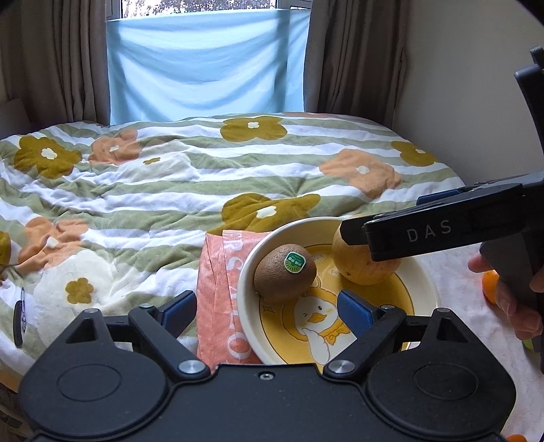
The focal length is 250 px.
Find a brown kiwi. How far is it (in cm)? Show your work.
Location: (284, 273)
Edges: (261, 298), (308, 251)
Size in pixels = √((308 − 261)² + (298 − 251)²) = 66 px
Real size ≈ 6.2 cm
Depth = focal length × real size / size in pixels = 250 × 6.2 / 66 = 23.5 cm
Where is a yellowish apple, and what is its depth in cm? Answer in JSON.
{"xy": [365, 263], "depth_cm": 21.6}
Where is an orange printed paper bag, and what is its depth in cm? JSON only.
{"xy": [220, 289], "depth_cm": 24.1}
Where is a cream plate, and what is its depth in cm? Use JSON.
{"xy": [425, 289], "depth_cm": 22.4}
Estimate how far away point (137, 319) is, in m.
0.086
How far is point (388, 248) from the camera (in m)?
0.111
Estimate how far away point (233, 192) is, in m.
0.692
